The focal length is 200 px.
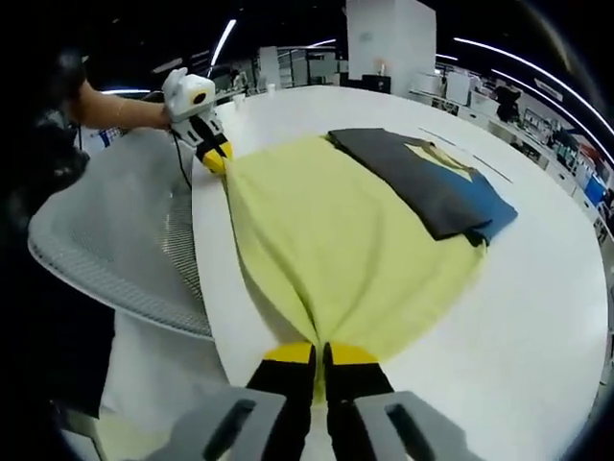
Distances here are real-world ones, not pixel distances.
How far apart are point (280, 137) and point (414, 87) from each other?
259.8 cm

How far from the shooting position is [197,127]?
0.816 feet

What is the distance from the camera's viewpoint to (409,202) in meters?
0.22

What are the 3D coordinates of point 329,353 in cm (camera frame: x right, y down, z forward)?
(0.7, 5.4, 9.1)

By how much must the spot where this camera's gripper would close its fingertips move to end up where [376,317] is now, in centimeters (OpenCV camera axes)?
(3.0, -0.7, 0.2)

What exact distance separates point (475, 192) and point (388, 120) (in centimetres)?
37.8

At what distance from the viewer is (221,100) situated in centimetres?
359.3

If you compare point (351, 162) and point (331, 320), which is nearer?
point (331, 320)

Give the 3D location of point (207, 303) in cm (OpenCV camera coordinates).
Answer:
(-9.4, 4.9, 15.3)

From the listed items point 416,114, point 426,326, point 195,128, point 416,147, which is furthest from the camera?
point 416,114

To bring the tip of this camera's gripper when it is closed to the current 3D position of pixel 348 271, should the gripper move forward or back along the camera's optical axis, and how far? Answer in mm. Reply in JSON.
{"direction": "forward", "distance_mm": 30}

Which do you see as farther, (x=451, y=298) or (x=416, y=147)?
(x=416, y=147)

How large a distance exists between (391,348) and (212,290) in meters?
0.15

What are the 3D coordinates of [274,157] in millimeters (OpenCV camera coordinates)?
(-69, -147, 307)

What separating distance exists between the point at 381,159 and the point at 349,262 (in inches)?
7.93

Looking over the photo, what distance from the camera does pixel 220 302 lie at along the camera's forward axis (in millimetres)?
153

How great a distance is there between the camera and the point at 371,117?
1.606ft

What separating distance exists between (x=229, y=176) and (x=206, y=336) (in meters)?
0.22

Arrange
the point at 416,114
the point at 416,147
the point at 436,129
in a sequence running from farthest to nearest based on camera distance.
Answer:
1. the point at 416,114
2. the point at 436,129
3. the point at 416,147

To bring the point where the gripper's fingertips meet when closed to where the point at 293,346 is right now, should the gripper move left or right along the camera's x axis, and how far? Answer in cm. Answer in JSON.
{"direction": "left", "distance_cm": 2.4}

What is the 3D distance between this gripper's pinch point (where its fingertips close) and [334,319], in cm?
0.7

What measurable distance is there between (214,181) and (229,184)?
2.37 inches

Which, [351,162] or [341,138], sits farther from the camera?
[341,138]

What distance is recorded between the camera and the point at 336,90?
40.10 inches

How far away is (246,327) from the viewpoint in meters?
0.14

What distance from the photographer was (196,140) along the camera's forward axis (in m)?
0.24

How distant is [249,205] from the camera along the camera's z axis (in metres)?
0.22
